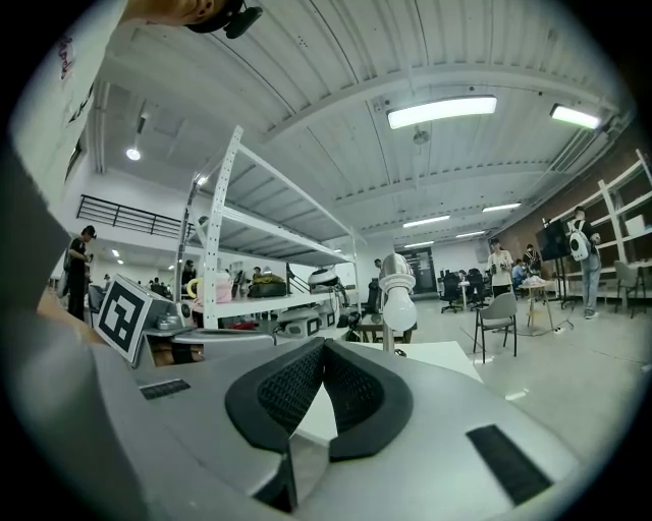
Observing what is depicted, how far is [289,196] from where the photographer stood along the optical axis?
4.039ft

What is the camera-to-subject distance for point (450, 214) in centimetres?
366.6

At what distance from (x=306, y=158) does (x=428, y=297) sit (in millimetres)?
5440

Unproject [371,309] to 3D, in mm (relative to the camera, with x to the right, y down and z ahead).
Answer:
(944, 1055, 3083)

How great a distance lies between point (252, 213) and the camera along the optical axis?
140.6 cm

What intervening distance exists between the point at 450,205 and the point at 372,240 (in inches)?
103.93

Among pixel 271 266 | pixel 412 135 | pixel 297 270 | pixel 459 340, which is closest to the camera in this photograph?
pixel 412 135

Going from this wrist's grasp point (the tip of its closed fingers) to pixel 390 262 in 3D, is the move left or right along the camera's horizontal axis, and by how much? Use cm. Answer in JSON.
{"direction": "right", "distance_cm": 11.2}

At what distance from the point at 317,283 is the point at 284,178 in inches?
38.62

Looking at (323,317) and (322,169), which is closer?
(323,317)

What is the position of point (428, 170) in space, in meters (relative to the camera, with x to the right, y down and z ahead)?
(1.797, -1.582, 2.195)

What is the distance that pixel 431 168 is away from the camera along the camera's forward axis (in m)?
2.137

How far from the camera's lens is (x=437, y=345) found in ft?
1.898

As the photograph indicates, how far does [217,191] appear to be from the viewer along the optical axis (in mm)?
562

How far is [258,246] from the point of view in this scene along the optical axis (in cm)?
118.6

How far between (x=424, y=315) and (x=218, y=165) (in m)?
5.057

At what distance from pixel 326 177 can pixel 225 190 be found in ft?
7.217

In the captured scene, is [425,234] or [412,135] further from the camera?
[425,234]

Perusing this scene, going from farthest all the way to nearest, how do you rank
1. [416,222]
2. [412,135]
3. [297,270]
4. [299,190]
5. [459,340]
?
[297,270] → [416,222] → [459,340] → [412,135] → [299,190]

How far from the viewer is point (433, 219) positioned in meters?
3.384

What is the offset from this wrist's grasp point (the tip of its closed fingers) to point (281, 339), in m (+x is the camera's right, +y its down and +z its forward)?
(-0.381, 0.637, 1.111)

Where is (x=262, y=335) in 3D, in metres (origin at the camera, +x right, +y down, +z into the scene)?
(-0.070, 0.082, 0.150)

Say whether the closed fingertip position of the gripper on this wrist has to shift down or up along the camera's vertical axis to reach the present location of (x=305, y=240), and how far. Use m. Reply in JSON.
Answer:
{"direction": "up", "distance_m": 0.199}

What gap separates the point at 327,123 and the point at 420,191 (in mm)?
2467

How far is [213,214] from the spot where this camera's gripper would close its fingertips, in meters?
0.683

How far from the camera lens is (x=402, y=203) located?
3346 mm

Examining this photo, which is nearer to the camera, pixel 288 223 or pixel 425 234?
pixel 288 223
